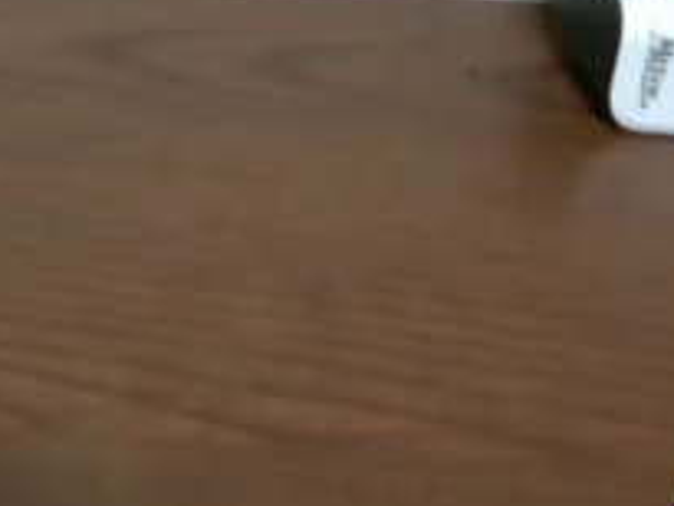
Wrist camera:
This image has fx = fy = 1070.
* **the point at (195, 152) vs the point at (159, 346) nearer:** point at (159, 346)
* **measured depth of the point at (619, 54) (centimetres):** 48.7
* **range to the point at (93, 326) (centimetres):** 34.9
